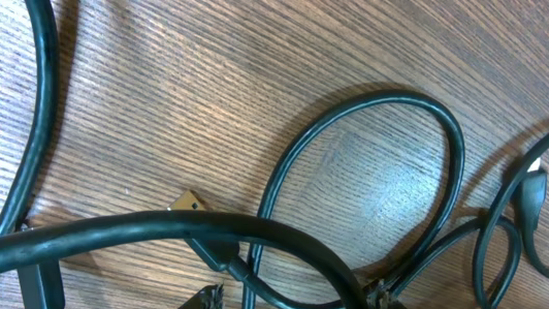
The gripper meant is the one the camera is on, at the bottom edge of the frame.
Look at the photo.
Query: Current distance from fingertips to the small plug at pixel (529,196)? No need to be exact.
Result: 16 cm.
